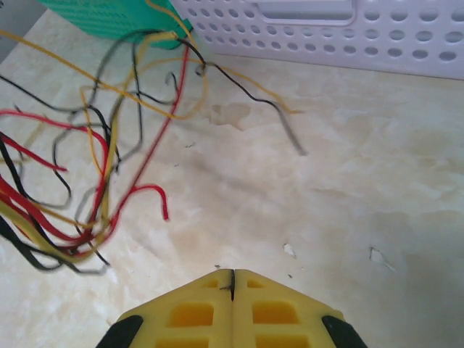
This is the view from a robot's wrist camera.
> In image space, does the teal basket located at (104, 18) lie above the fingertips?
Yes
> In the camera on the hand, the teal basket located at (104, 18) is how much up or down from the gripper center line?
Up: 9.4 cm
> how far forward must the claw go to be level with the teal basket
28.7 cm
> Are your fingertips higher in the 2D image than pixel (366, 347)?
Yes
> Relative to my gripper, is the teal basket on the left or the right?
Left
